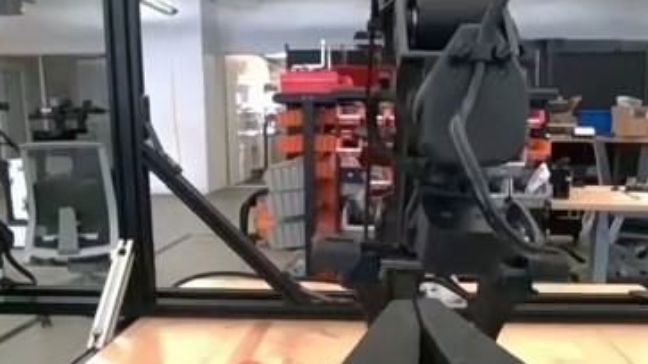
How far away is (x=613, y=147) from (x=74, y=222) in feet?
10.211

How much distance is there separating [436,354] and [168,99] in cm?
498.9

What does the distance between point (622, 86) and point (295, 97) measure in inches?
97.95

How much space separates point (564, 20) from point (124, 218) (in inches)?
174.77

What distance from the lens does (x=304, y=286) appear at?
835mm

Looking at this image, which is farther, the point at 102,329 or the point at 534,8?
the point at 534,8

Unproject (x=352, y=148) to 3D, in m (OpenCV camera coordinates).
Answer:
(0.132, -0.144, 2.599)

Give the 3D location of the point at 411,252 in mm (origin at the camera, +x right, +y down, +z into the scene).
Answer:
(59, 47, 382)

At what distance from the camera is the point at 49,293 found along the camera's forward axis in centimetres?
81.1

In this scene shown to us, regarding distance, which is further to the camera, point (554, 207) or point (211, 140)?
point (211, 140)

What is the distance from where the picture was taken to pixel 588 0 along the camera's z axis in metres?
4.436

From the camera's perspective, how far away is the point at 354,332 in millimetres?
693

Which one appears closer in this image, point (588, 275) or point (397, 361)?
point (397, 361)

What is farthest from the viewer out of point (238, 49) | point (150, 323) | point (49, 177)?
point (238, 49)

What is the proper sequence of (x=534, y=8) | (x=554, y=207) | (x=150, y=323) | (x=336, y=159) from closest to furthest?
1. (x=150, y=323)
2. (x=554, y=207)
3. (x=336, y=159)
4. (x=534, y=8)

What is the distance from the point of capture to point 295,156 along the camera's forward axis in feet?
9.362

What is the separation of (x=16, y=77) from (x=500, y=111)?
5.214 metres

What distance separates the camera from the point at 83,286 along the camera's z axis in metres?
0.818

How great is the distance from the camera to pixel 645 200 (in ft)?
7.468

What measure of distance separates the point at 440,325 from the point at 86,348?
66.0cm

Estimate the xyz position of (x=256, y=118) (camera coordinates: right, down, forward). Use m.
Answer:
(-0.551, -0.515, 4.866)

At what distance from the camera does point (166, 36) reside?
4848mm

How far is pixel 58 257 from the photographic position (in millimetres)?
3002
